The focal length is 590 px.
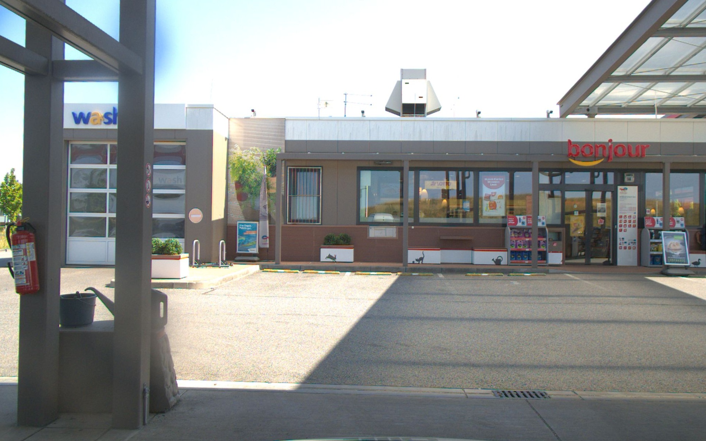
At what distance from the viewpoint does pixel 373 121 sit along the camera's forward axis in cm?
1869

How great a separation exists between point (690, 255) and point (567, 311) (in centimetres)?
831

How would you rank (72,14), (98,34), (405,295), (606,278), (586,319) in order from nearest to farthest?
(72,14)
(98,34)
(586,319)
(405,295)
(606,278)

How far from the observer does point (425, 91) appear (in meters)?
20.9

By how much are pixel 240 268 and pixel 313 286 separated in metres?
3.09

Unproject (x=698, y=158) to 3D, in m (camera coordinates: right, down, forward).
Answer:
(9.58, -1.56, 16.72)

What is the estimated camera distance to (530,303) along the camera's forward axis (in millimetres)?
11099

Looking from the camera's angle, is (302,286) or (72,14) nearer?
(72,14)

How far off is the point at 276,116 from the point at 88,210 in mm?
7233

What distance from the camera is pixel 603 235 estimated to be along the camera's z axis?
21.0 metres

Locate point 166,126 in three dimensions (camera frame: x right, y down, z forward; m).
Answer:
(-5.56, -2.49, 17.11)

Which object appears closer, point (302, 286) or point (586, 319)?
point (586, 319)

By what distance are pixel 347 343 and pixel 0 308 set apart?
6128 millimetres

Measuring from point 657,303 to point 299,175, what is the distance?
13.3 m

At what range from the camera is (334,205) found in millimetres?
18688

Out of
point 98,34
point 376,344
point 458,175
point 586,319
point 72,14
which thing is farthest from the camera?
point 458,175

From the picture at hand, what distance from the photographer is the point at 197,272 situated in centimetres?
1422

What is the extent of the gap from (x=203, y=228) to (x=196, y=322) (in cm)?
877

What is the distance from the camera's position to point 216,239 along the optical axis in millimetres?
17475

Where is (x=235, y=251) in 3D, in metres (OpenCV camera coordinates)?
(-3.90, 1.03, 18.73)

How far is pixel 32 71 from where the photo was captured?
164 inches

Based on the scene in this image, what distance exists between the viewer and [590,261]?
18439mm
